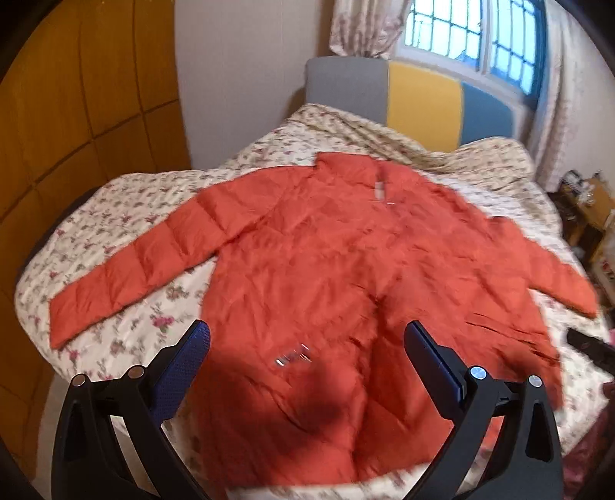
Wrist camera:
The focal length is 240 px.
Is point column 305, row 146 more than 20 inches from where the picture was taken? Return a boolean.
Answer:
true
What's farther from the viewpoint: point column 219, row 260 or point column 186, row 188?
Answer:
point column 186, row 188
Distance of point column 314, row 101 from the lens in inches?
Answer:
37.0
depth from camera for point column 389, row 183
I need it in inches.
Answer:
17.3
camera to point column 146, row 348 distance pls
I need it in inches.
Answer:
8.8
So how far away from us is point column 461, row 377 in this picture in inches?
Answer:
2.4
